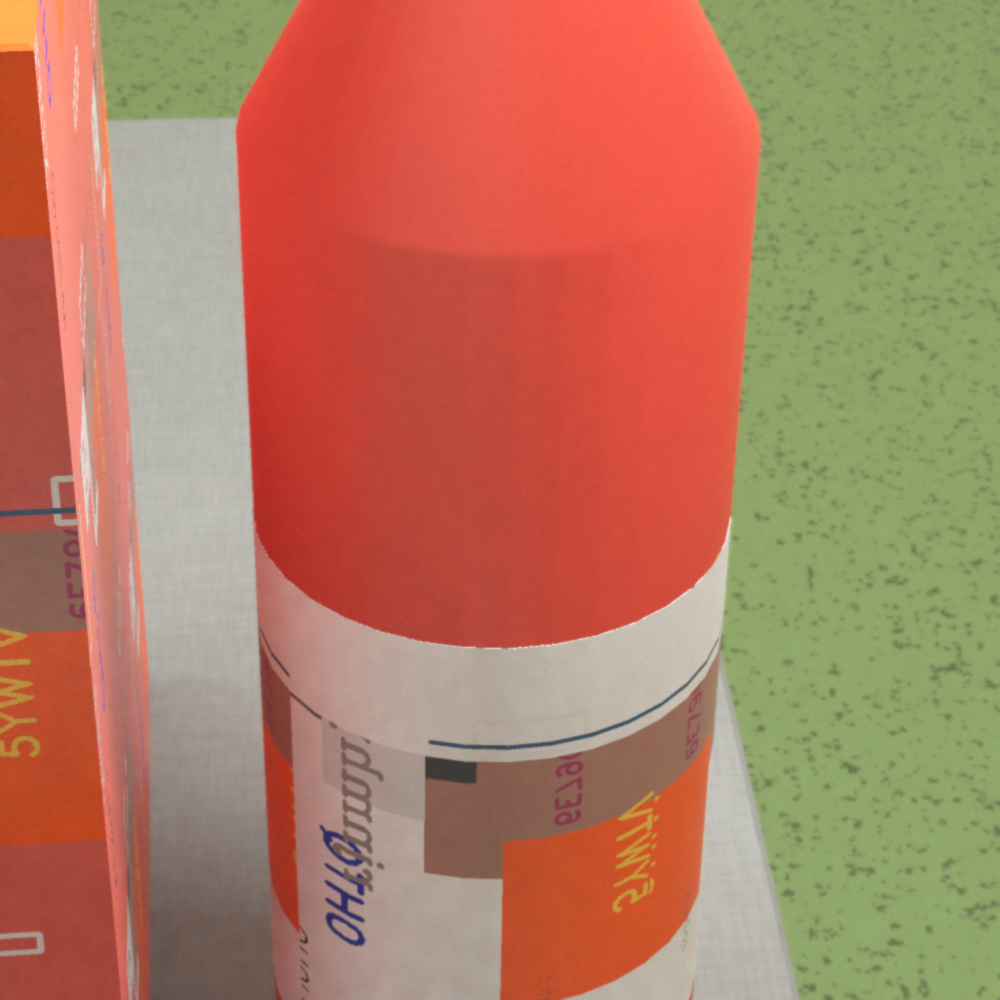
What's the distance to the point at (371, 678) from the camera position? Measure in inches. Number only. -> 18.6
What's the distance to the point at (417, 553) from the camera position? Measure in inches. Number only. -> 17.9
What's the distance to the point at (794, 413) from the camera position? Measure in inches. Number only. -> 82.6
What's the distance to the point at (652, 707) from the camera position? Measure in inches. Number only. -> 19.1
What's the distance to the point at (537, 721) from the camera position? Measure in inches. Number only. -> 18.6
What's the distance to the point at (806, 86) from the camera position? Measure in inches. Number only. -> 100.8
How far from the point at (806, 86) is the point at (652, 707)? Measure in inches. Number only. -> 84.1
I'm wondering how far the point at (371, 678) is from the point at (794, 413). Measure in inches. Number only. -> 64.8
